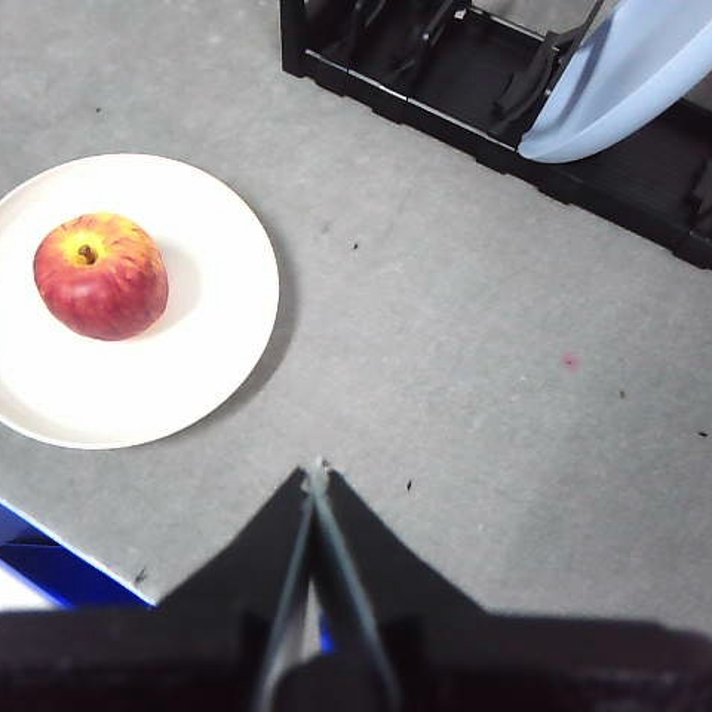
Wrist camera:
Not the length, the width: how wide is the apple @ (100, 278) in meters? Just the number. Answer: 0.068
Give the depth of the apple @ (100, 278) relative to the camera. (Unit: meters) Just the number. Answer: 0.360
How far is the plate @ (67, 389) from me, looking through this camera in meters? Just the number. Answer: 0.413
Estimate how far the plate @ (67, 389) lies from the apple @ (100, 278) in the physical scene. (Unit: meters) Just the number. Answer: 0.090
